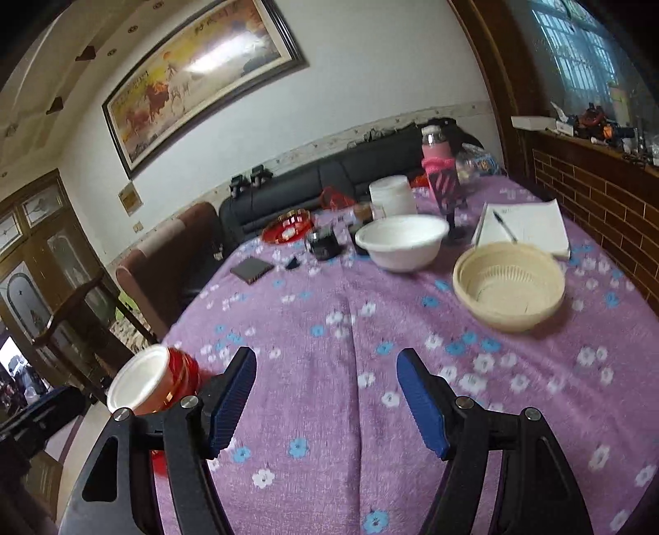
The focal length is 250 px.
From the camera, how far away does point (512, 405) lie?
0.17m

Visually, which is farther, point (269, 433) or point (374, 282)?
point (374, 282)

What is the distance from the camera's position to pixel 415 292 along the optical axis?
1.133ft

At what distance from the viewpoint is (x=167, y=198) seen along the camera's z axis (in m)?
1.89

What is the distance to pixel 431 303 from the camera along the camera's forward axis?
0.32 meters

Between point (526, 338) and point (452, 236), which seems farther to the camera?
point (452, 236)

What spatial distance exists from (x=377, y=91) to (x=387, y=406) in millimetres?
1775

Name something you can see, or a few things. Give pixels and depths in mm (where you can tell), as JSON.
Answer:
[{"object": "red plate", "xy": [288, 230]}, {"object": "cream slotted basket bowl", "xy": [508, 285], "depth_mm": 270}, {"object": "purple floral tablecloth", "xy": [350, 329], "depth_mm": 337}]

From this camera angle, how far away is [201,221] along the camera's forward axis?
170.2 cm

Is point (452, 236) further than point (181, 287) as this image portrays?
No

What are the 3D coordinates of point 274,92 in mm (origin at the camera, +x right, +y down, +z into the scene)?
(-351, -1318, 1351)

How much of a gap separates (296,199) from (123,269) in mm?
1136

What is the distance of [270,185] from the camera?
158.2 centimetres

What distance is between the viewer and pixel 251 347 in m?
0.38

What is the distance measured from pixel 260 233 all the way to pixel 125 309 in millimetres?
1032

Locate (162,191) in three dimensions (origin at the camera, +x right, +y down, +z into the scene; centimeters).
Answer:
(-148.9, -84.2, 184.3)

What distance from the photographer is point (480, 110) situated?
1.21 m

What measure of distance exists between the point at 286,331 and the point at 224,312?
0.636 ft
